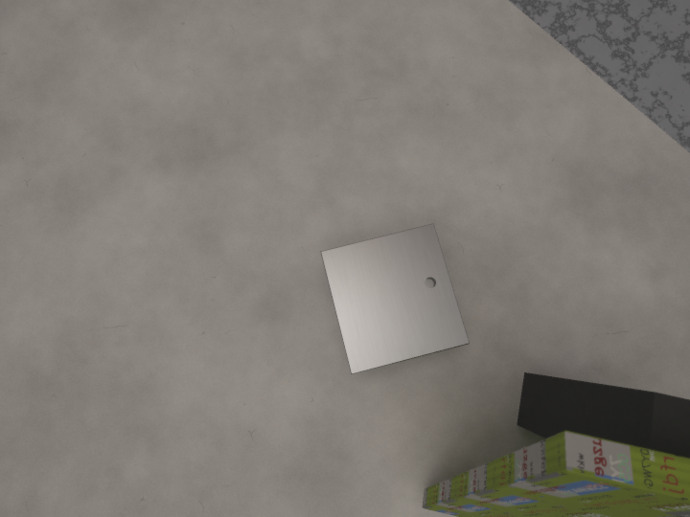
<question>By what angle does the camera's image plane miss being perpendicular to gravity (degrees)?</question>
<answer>11</answer>
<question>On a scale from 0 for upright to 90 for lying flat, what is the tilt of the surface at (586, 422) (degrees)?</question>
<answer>0</answer>
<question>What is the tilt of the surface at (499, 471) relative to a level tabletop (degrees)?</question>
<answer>90</answer>
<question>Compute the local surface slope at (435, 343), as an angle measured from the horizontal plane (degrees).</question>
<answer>0</answer>
